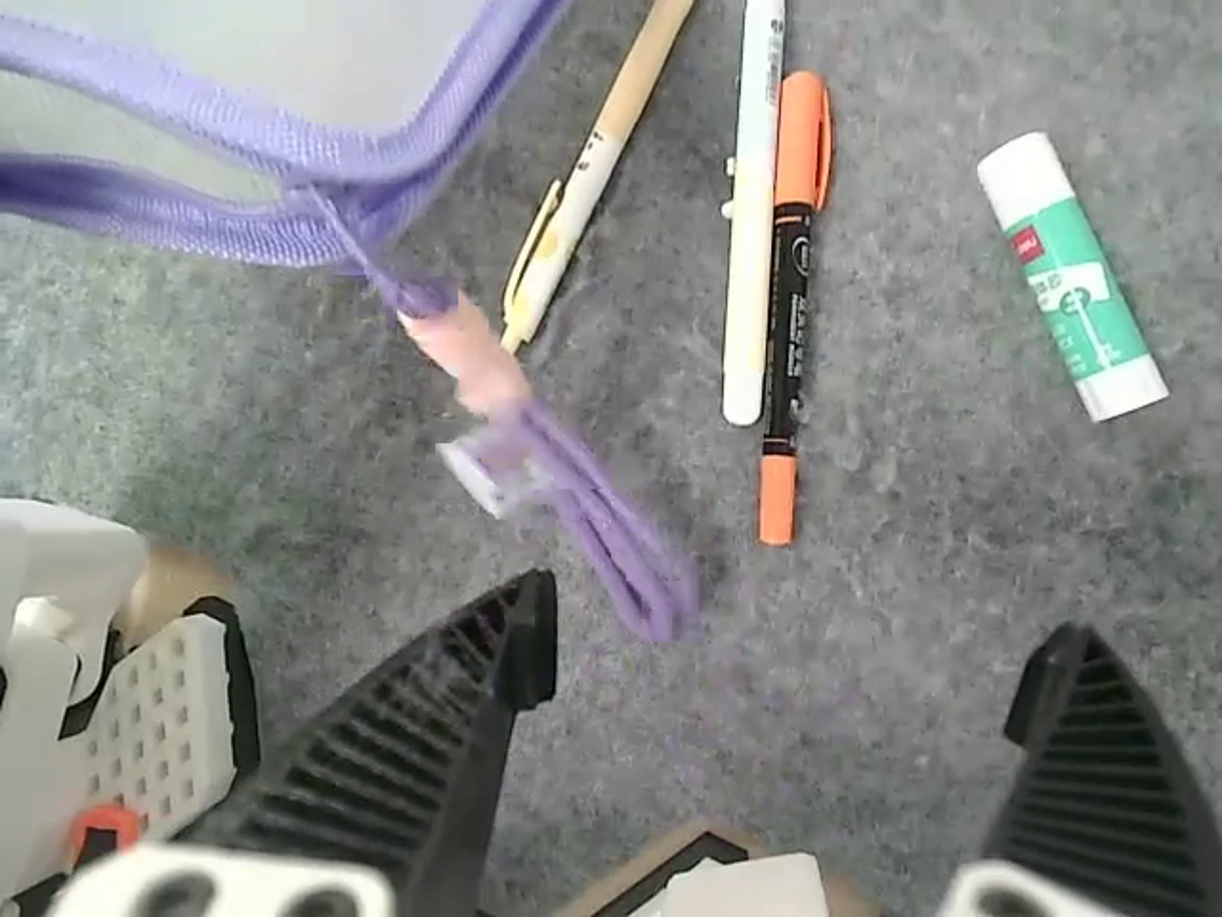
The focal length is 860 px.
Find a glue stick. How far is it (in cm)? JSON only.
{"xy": [1070, 277], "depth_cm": 23.8}
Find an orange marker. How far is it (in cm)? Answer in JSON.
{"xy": [787, 287], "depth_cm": 25.6}
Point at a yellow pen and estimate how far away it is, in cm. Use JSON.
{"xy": [594, 161], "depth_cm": 27.0}
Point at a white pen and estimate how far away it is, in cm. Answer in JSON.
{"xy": [749, 213], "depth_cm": 25.9}
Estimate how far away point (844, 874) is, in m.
0.246
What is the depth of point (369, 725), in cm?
9.5
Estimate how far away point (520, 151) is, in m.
0.282
